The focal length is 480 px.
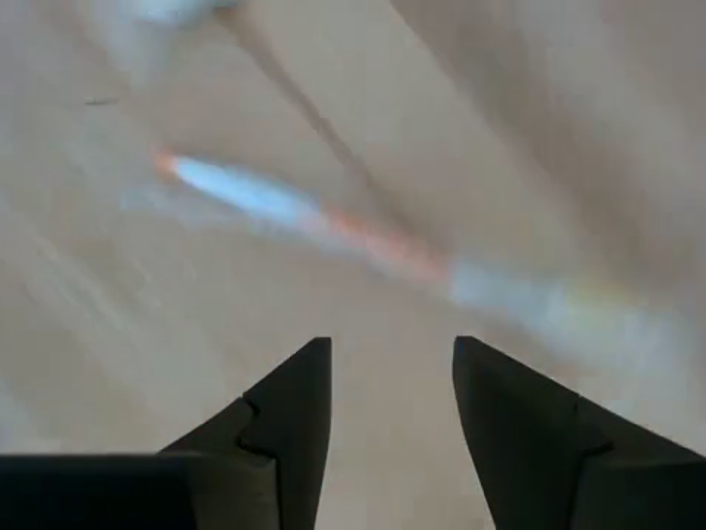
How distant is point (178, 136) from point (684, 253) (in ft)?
0.61

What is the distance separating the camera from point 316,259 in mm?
182

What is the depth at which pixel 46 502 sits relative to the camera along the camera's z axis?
0.116ft

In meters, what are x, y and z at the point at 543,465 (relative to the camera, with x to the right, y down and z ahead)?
(0.026, 0.028, 0.066)

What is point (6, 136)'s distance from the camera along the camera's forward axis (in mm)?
186

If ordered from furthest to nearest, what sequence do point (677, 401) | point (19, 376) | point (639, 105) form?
point (19, 376) > point (677, 401) > point (639, 105)

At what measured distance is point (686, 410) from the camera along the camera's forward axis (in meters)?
0.18

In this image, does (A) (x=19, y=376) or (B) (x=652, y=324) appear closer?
(B) (x=652, y=324)

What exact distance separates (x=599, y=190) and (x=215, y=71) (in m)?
0.14

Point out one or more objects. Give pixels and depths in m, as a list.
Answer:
- orange-and-white toothbrush (358, 242): 0.178 m

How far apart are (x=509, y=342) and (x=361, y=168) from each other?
85 mm

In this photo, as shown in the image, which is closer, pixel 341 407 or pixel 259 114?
pixel 259 114

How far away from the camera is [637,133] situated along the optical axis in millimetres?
159

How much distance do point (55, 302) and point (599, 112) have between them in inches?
8.79

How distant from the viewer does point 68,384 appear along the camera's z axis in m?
0.21

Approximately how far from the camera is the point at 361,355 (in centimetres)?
18.8

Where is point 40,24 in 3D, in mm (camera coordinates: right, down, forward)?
(-116, -89, 174)

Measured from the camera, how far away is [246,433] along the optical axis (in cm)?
6.3
